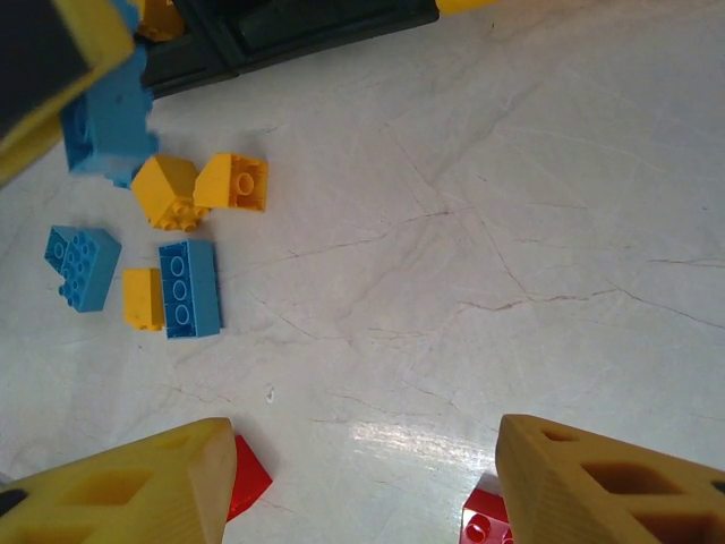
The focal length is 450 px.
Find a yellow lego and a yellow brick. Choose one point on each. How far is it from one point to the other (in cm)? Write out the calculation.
Yellow lego: at (232, 181), depth ≈ 25.9 cm
Yellow brick: at (142, 282), depth ≈ 29.8 cm
Gap across the image ≈ 9.3 cm
Depth gap = 29.8 - 25.9 = 3.9 cm
Straight-line distance = sqrt(gap across the image^2 + depth gap^2) = sqrt(9.3^2 + 3.9^2) = 10.1 cm
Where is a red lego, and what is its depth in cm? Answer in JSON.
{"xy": [253, 481], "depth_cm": 27.7}
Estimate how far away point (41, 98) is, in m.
0.115
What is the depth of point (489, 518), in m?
0.195
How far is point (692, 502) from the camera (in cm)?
5.8
